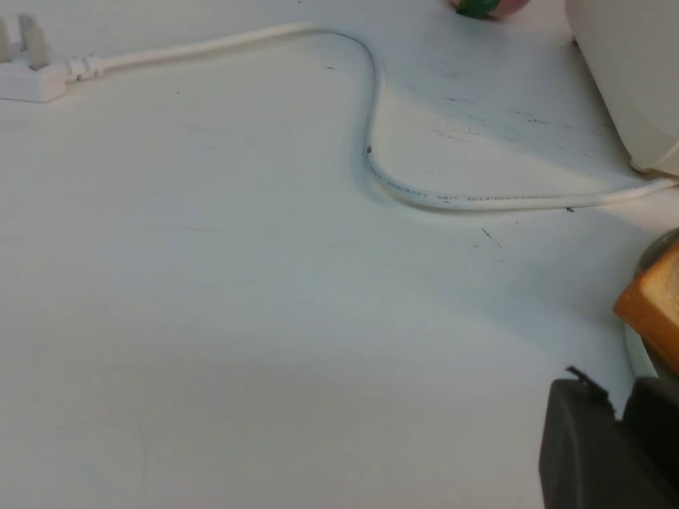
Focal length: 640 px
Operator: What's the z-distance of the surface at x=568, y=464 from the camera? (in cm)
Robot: 9.7 centimeters
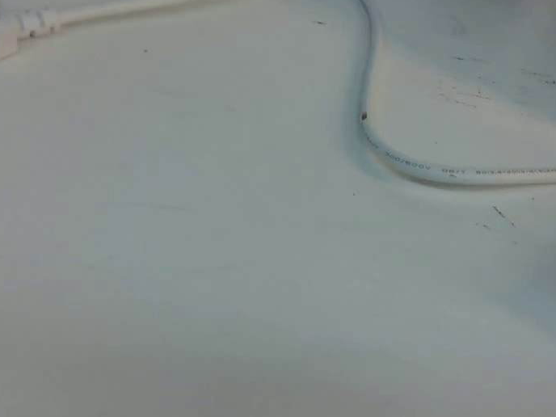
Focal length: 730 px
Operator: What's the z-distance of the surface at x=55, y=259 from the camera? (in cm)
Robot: 23.9 centimeters
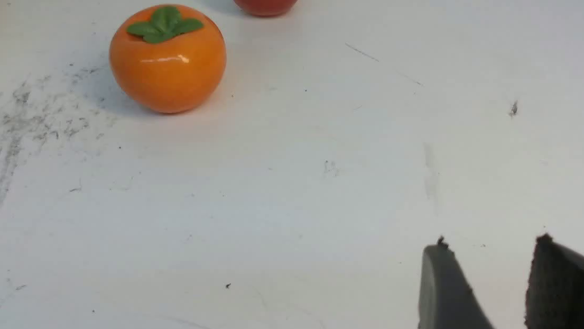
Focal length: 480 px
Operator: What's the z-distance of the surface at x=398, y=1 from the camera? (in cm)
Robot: 50.9 centimeters
